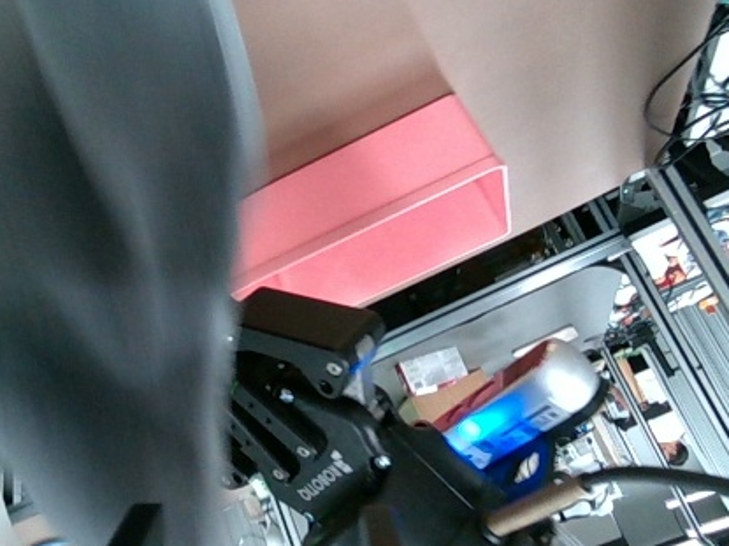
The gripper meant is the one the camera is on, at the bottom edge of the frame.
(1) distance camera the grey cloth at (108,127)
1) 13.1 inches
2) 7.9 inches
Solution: 2)
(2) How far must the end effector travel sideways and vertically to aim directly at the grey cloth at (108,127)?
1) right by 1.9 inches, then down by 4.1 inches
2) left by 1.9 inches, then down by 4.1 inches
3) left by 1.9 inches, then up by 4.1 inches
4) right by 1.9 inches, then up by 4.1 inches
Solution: 3)
